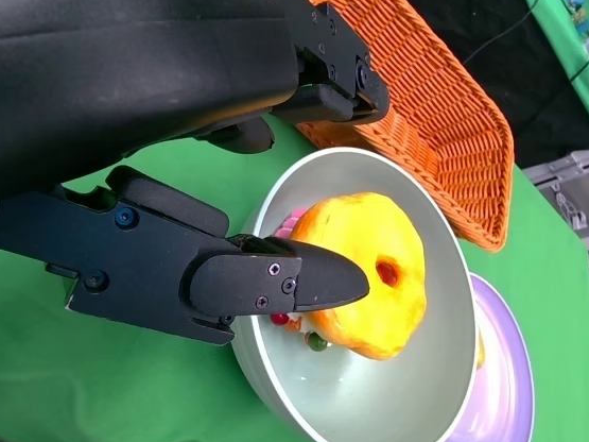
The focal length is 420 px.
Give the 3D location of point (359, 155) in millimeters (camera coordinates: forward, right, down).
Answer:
(301, 47, -47)

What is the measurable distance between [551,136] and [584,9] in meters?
0.269

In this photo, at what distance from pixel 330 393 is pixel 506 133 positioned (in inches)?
13.91

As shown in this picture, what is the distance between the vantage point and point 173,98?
0.074 m

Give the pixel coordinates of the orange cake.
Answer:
(370, 271)

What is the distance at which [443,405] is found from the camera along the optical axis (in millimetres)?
294

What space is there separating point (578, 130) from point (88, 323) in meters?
1.039

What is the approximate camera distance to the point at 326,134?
0.378 meters

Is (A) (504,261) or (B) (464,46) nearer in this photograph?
(A) (504,261)

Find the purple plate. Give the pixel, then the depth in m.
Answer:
(498, 398), 0.447 m

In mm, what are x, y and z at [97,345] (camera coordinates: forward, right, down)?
(257, -120, 75)

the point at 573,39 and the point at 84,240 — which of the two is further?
the point at 573,39

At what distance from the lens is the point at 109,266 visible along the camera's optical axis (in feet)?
0.327

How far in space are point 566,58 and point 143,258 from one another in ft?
3.183

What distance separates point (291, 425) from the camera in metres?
0.227

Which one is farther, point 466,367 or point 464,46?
point 464,46

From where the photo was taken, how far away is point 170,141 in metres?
0.318

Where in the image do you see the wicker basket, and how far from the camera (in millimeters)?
[429,114], 485 millimeters

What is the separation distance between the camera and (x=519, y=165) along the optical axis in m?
1.030

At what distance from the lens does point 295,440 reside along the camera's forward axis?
308mm

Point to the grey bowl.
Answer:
[386, 421]
